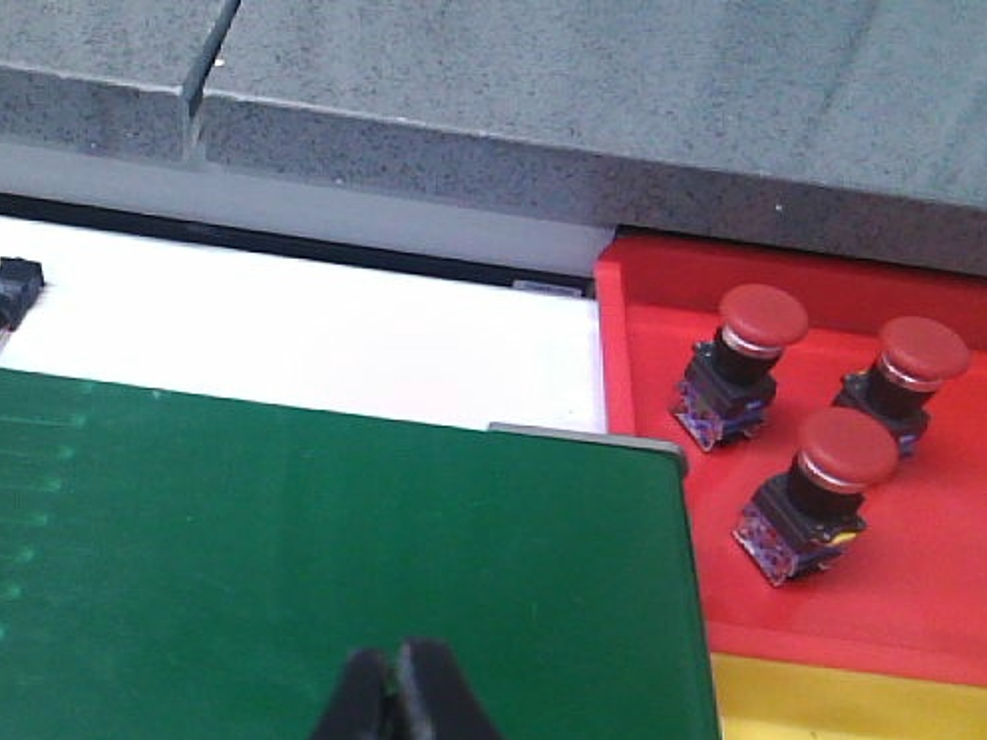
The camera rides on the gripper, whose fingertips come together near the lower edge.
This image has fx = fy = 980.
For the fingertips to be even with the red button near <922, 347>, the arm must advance 31.5 cm.
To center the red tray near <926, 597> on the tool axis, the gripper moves 22.8 cm right and 13.7 cm down.
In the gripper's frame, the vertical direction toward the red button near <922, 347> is down.
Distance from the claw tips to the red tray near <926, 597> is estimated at 38.9 cm.
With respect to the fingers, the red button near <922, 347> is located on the right.
